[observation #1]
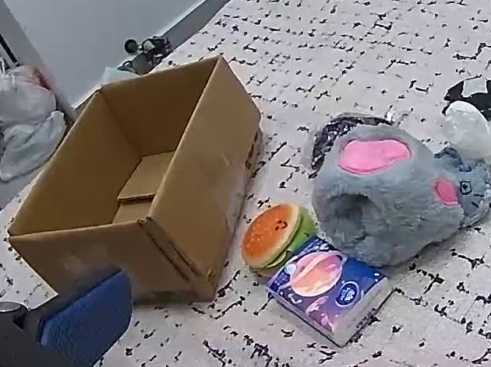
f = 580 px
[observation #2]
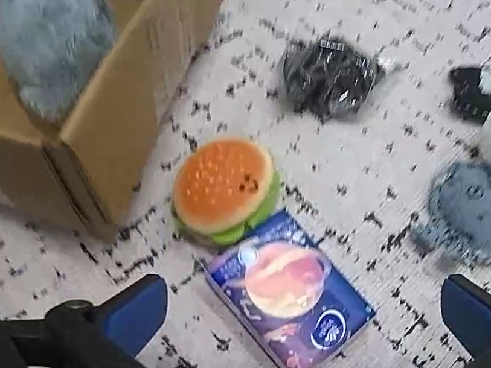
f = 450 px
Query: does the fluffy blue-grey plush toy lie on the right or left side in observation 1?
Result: right
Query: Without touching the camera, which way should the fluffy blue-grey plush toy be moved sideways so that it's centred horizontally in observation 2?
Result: right
